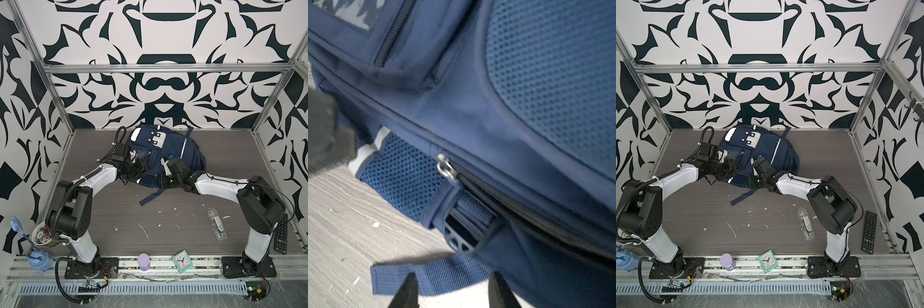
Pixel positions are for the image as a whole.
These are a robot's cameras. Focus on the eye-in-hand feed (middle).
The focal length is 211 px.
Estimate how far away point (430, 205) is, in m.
0.131
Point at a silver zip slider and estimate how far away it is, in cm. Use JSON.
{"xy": [446, 168], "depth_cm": 11.5}
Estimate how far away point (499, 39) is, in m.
0.084
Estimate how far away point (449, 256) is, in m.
0.170
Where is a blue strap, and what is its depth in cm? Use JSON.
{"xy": [427, 277], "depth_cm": 17.0}
